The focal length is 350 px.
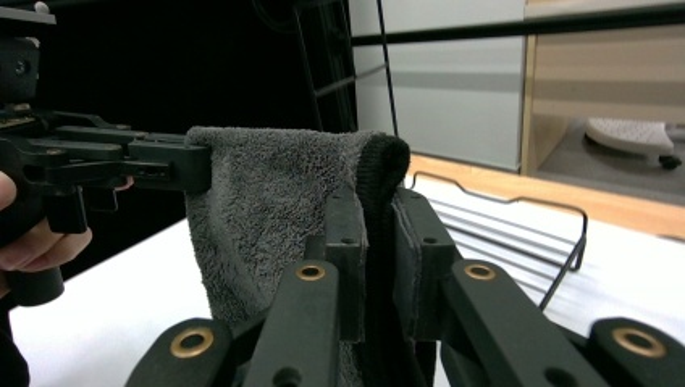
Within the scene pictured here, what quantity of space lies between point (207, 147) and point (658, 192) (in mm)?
1695

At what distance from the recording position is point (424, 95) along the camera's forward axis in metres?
1.64

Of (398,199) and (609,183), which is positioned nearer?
(398,199)

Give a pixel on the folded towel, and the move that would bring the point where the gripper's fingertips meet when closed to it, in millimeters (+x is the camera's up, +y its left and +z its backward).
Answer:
(267, 210), offset (-1, 43, -48)

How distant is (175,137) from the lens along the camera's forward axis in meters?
0.19

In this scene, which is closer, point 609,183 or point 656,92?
point 656,92

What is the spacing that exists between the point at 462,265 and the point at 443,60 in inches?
62.36

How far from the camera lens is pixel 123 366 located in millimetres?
333

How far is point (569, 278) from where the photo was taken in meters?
0.32

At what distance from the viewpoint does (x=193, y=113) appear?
4.436 feet

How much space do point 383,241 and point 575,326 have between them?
0.27 m

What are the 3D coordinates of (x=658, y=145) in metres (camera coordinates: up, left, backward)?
(0.193, -1.288, -1.418)

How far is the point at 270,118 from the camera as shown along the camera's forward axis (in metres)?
1.62

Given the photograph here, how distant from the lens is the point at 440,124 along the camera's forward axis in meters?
1.65

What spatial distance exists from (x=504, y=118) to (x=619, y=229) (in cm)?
118.6

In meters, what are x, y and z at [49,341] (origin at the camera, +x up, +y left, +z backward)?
(-0.162, 0.320, -0.381)

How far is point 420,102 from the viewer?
65.33 inches

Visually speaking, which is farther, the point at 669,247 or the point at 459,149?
the point at 459,149

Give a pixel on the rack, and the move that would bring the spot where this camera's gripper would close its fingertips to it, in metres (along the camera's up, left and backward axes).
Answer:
(509, 234), offset (-0.040, -0.177, -0.276)
